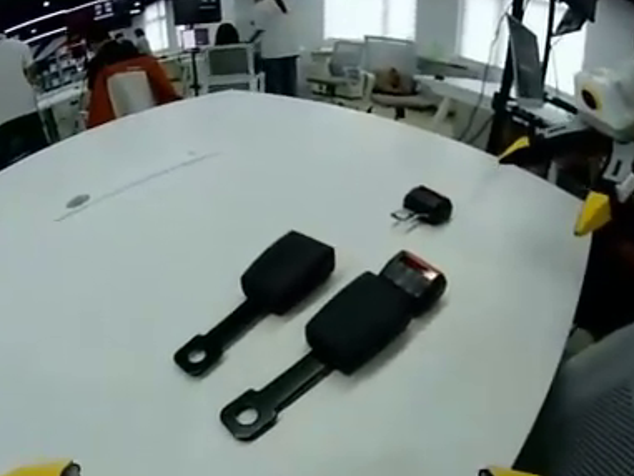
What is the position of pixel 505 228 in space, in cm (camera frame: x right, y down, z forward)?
(23.9, -2.0, 40.4)

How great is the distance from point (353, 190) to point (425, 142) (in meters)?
0.304

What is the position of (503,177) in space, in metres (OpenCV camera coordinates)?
(0.330, -0.119, 0.559)

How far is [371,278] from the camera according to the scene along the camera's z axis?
26.7 centimetres

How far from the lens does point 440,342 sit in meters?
0.250

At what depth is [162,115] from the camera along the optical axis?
0.797m

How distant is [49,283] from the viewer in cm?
27.1

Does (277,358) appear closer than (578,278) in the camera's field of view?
Yes

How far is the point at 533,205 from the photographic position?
47.9 centimetres

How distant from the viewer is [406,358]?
9.28 inches

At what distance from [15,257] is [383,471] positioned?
431mm

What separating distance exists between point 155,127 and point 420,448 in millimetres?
773

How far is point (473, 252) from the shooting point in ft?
1.158

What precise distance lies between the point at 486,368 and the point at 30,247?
485 millimetres

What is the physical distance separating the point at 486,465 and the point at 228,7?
17.838ft

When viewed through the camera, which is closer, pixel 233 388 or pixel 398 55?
pixel 233 388

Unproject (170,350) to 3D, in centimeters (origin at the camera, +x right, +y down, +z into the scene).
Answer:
(-10.4, 7.8, 22.5)

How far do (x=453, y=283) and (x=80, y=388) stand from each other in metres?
0.320

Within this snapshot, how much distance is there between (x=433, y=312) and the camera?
277 millimetres

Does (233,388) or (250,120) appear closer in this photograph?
(233,388)

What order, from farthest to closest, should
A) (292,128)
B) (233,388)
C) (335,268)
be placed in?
(292,128), (335,268), (233,388)

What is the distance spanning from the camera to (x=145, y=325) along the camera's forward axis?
24.3cm

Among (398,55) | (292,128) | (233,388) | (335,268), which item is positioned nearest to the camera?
(233,388)
